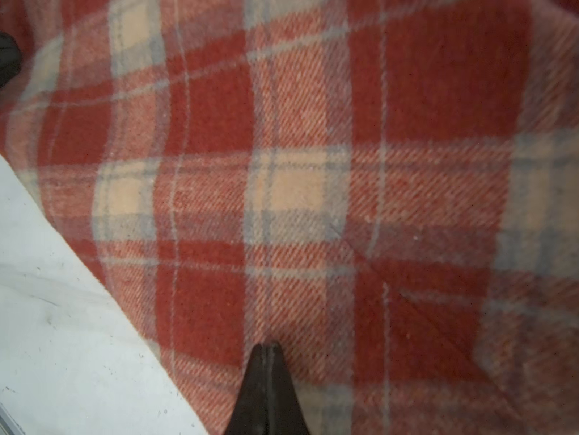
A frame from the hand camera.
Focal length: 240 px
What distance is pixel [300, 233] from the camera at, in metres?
It's roughly 0.102 metres from the lens.
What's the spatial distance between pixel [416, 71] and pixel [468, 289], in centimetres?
Somewhere around 7.2 centimetres.
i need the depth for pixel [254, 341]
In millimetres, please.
106 millimetres from the camera.
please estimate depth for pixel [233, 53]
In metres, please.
0.104 metres from the camera.
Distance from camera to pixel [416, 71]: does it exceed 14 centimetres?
No.
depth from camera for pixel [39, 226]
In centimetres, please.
18.1 centimetres from the camera.
